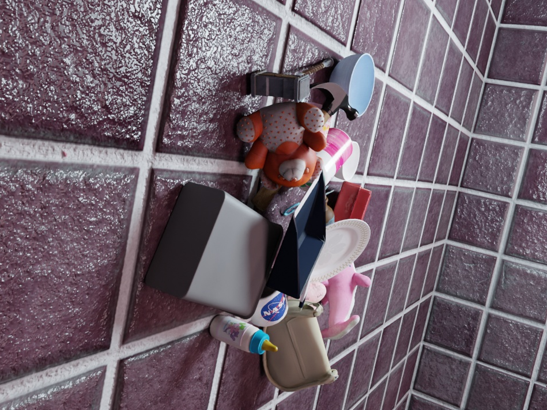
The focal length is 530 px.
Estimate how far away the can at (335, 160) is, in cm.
122.1
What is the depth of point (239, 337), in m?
1.004
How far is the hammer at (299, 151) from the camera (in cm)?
109.6
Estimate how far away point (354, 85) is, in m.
1.230
